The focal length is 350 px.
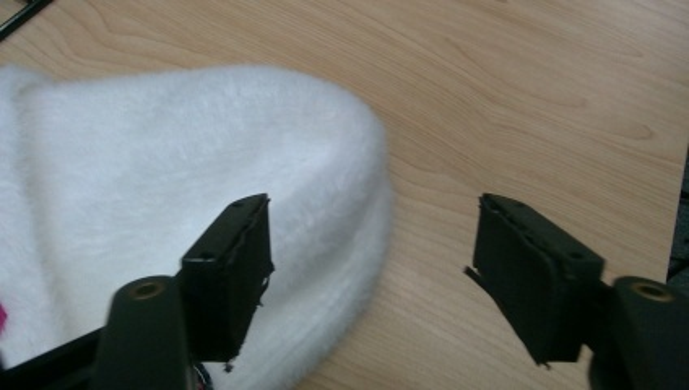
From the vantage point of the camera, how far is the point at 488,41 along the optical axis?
0.235 metres

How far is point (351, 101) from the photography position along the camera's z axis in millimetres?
176

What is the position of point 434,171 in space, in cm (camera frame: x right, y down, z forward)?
(5.0, -1.3, 19.6)

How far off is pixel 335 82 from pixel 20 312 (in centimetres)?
18.6

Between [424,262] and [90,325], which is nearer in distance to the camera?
[90,325]

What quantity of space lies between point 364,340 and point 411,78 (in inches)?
6.05

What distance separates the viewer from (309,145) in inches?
6.43

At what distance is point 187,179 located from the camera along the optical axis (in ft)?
0.530

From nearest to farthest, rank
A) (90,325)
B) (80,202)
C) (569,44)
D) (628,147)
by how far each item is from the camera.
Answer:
1. (90,325)
2. (80,202)
3. (628,147)
4. (569,44)

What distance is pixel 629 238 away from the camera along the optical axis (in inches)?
7.40

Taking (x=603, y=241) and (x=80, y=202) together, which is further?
(x=603, y=241)

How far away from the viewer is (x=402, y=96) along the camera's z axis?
21.4 cm

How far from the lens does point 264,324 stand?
0.142m

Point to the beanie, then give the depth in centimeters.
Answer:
(163,202), 15.9 centimeters

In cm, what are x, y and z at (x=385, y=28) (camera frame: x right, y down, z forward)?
(2.8, -11.0, 23.4)

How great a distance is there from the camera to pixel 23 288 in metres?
0.144

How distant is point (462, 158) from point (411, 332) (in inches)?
3.88

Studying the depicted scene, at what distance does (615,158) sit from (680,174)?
0.124 ft
